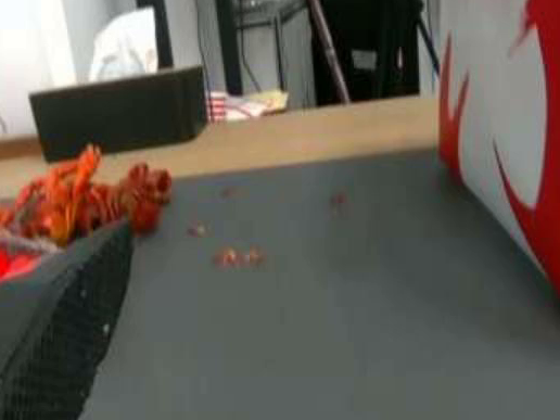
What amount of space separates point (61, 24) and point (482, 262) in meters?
0.749

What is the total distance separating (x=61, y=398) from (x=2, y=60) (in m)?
0.879

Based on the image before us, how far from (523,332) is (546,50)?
0.113m

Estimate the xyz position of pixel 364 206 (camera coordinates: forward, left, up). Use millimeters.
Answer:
(458, -74, 2)

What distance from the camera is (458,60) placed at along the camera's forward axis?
389 mm

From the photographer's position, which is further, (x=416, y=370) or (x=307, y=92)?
(x=307, y=92)

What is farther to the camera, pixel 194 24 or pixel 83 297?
pixel 194 24

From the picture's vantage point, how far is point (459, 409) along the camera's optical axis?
241 mm

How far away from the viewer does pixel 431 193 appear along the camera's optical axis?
1.508 ft

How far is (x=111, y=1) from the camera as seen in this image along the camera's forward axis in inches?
39.27

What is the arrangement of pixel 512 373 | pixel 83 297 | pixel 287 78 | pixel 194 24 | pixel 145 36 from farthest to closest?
1. pixel 287 78
2. pixel 194 24
3. pixel 145 36
4. pixel 512 373
5. pixel 83 297

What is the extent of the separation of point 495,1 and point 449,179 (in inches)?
7.01

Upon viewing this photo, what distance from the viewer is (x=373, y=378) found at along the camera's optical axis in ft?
0.887

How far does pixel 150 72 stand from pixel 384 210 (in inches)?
18.52

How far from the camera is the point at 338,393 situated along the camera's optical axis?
266mm

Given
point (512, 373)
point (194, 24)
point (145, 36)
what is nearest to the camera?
point (512, 373)

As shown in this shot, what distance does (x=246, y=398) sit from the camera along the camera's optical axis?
0.276 meters

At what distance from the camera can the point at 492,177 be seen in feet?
1.155

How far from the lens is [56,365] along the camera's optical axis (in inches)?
3.66

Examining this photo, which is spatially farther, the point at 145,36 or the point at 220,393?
the point at 145,36

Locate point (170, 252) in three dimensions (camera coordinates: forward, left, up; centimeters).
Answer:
(44.7, 9.1, -2.6)

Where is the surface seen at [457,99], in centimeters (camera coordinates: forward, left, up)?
(40.7, -14.0, 6.5)

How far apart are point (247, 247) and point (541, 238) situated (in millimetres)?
221
